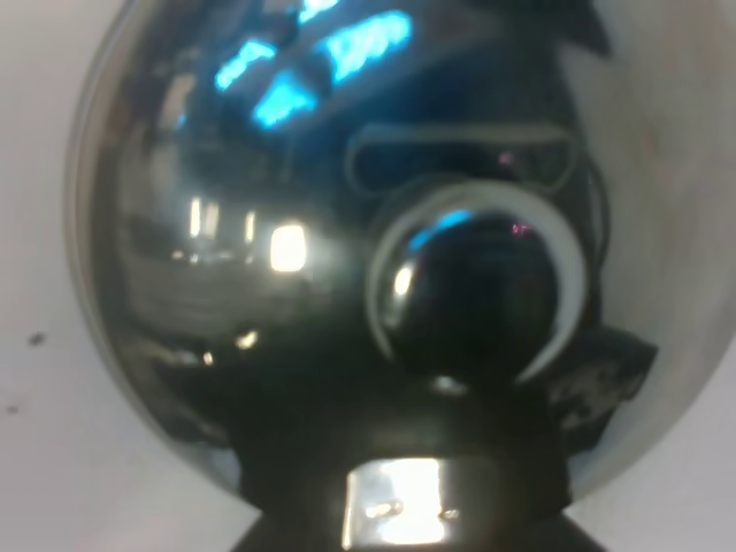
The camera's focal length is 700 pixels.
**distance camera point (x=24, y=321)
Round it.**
Point (x=24, y=321) lies at roughly 18 cm from the camera.

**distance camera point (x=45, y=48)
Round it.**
Point (x=45, y=48) lies at roughly 16 cm from the camera.

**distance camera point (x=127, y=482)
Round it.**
Point (x=127, y=482) lies at roughly 22 cm from the camera.

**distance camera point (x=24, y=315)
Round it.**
Point (x=24, y=315) lies at roughly 18 cm from the camera.

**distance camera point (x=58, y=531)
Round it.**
Point (x=58, y=531) lies at roughly 21 cm from the camera.

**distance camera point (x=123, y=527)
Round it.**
Point (x=123, y=527) lies at roughly 23 cm from the camera.

